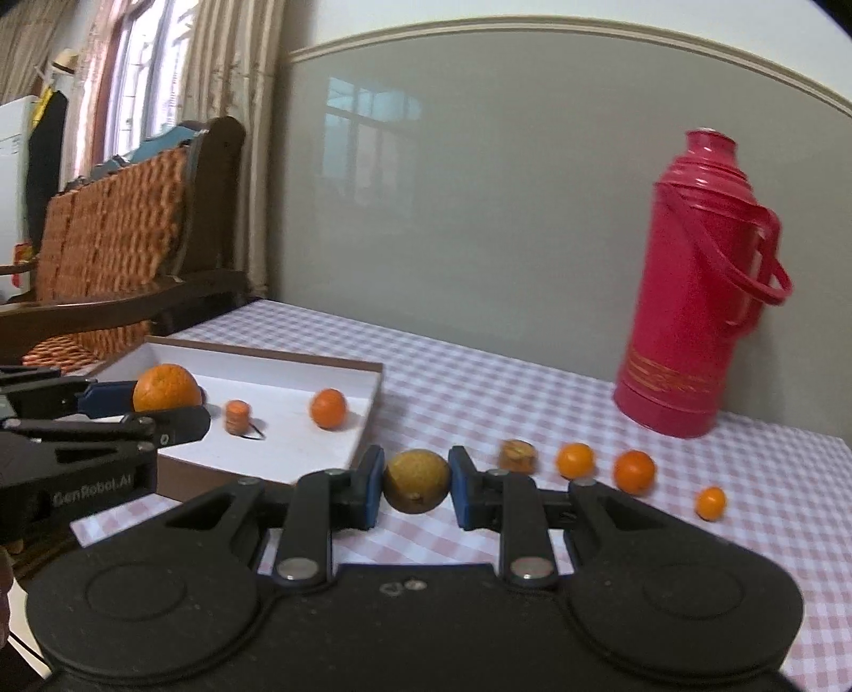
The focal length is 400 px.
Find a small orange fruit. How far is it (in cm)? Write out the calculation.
Position in the image: (328, 409)
Edges: (325, 430), (333, 388)
Span in the image = sqrt((333 - 325)^2 + (430 - 388)^2) = 43 px
Real span: about 4.1 cm
Depth = focal length * real span / span in the image = 400 * 4.1 / 43 = 38.1 cm
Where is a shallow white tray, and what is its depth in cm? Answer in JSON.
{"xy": [341, 368], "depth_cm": 42.4}
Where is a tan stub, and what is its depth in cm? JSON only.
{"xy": [517, 454], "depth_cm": 32.9}
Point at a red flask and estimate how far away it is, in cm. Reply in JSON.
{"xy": [698, 298], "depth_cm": 34.7}
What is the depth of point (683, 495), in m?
0.299
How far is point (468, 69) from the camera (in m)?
0.507
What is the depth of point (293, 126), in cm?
68.5
